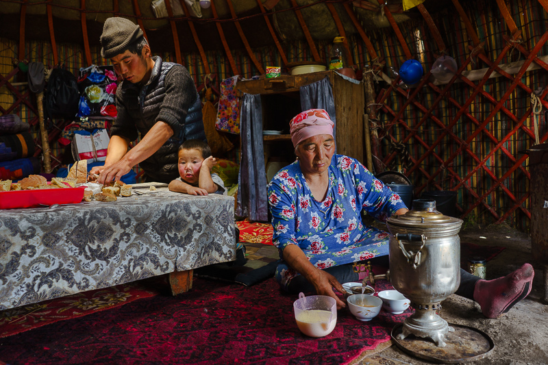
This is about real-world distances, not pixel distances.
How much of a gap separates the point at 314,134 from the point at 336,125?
5.56 ft

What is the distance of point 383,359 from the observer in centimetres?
105

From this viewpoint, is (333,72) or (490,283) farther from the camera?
(333,72)

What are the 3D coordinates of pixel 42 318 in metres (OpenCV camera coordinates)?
(-0.87, 0.51, 1.36)

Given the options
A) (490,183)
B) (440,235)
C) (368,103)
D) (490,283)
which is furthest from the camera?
(368,103)

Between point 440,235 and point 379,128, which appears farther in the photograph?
point 379,128

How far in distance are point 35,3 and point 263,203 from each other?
3.21 metres

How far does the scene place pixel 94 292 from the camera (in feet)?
5.38

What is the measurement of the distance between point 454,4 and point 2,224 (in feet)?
11.0

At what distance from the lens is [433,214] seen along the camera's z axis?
1080mm

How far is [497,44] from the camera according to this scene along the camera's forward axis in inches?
113

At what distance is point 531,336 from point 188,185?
4.48 feet

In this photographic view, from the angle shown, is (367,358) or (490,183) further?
(490,183)

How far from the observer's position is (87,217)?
1.15 m

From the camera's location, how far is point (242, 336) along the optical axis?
3.90ft

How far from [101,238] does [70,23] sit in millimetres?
4040

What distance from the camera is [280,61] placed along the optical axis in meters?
4.29

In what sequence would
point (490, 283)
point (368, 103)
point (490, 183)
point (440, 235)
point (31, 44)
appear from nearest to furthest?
point (440, 235)
point (490, 283)
point (490, 183)
point (368, 103)
point (31, 44)

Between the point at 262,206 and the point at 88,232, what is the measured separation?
2.37 metres

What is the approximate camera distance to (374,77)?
352 centimetres

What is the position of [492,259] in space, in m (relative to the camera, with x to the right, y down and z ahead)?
(1.26, 0.44, 2.08)

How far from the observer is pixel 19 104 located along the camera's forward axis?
4.02 meters

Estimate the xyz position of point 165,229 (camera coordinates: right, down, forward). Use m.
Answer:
(-0.41, 0.17, 1.35)
